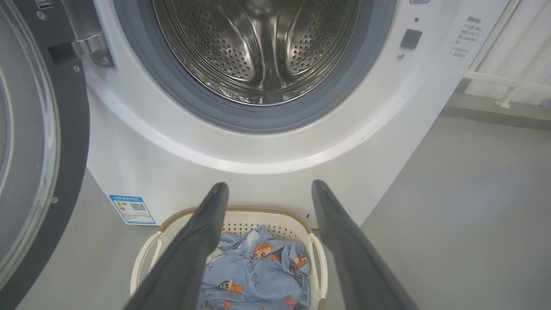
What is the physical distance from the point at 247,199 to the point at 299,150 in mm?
146

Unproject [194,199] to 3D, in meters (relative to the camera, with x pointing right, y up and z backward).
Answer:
(-0.157, -0.094, -0.418)

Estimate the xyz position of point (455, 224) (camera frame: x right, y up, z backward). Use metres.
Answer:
(0.521, -0.212, -0.602)

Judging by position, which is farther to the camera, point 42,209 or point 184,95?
point 184,95

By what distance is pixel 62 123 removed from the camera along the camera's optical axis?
205 mm

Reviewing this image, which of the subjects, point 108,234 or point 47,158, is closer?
point 47,158

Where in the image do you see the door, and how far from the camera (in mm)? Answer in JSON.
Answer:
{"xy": [65, 129], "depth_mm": 210}

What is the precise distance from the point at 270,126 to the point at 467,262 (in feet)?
1.994

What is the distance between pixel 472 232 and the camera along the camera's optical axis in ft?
1.920

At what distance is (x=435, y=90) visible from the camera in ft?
0.972

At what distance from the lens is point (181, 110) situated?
314 mm

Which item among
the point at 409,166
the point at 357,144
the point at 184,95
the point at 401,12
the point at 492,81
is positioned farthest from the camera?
the point at 492,81

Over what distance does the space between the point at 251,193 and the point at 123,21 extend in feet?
1.055

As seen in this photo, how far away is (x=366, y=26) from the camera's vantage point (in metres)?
0.260

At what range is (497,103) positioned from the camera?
1.212 metres

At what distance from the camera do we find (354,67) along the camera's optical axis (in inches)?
11.36

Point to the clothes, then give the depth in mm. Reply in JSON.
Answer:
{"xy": [254, 271], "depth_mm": 373}

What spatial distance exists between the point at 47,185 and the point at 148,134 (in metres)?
0.139

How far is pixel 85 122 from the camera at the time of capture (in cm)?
23.6
